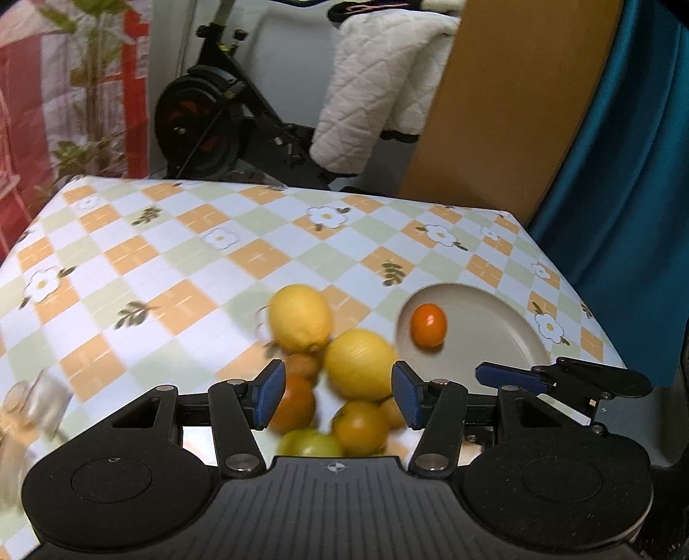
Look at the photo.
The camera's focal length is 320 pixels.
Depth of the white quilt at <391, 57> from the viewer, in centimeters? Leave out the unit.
60.6

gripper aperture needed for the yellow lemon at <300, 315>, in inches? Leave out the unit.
2.0

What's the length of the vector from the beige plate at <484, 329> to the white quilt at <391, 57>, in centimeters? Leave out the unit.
65.1

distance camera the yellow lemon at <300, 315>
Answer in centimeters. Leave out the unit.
25.2

